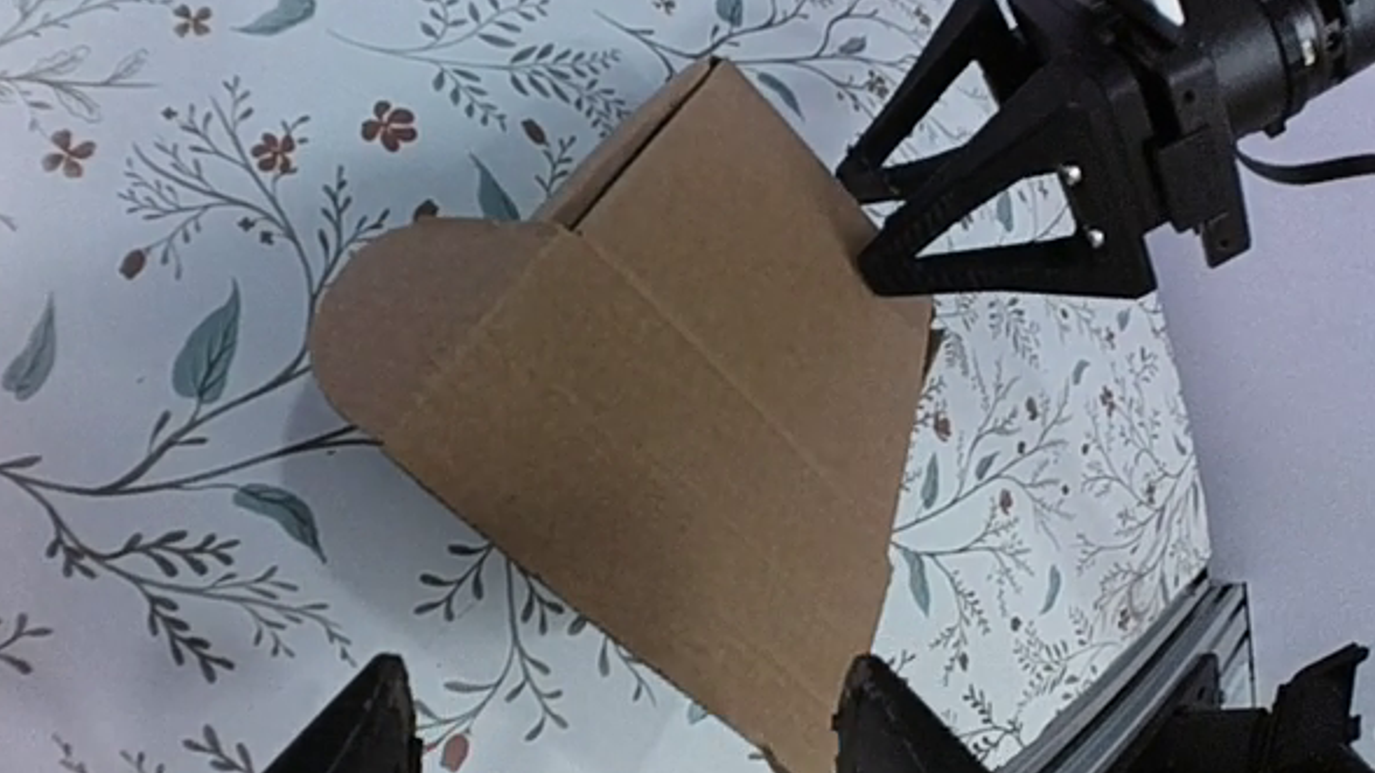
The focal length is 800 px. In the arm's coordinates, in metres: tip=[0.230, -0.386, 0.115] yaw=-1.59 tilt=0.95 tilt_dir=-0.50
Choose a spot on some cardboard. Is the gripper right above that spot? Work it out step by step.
Cardboard: at (650, 384)
Where the gripper would land: (384, 638)
Gap right in the picture ≈ 0.020 m
Gap up in the picture ≈ 0.051 m
Picture right, in the arm's axes = (cos(yaw), sin(yaw)) = (cos(-1.59), sin(-1.59)) = (-0.019, -1.000)
Picture up, in the arm's axes = (-sin(yaw), cos(yaw)) = (1.000, -0.019)
Move = gap right × picture right + gap up × picture up = 0.020 × (-0.019, -1.000) + 0.051 × (1.000, -0.019) = (0.051, -0.021) m
New position = tip + move = (0.230, -0.386) + (0.051, -0.021) = (0.281, -0.407) m
Length of the move = √(0.051² + (-0.021)²) = 0.055 m
Lined up (within 0.02 m)? 0.055 ≥ 0.02, so no
